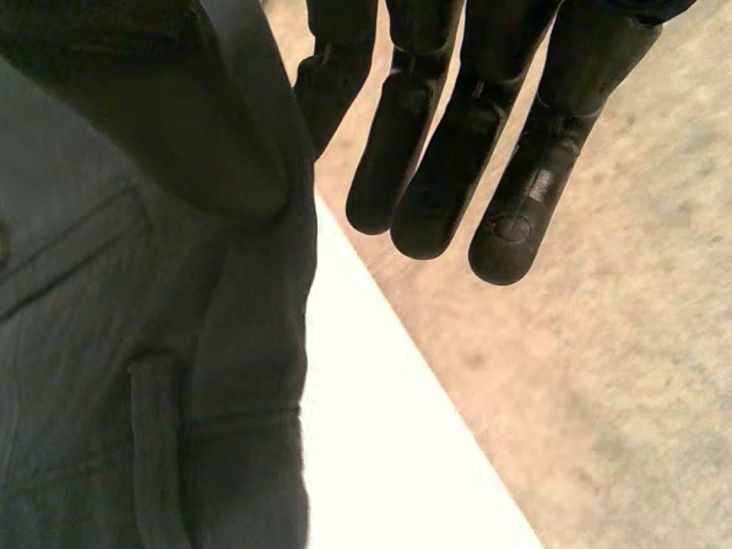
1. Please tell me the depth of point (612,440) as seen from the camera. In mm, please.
approximately 624mm
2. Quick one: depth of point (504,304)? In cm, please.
approximately 69.7cm
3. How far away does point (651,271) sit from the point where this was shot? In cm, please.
approximately 59.6cm
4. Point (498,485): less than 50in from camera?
yes
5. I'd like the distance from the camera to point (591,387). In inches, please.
approximately 25.0in
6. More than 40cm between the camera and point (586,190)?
yes
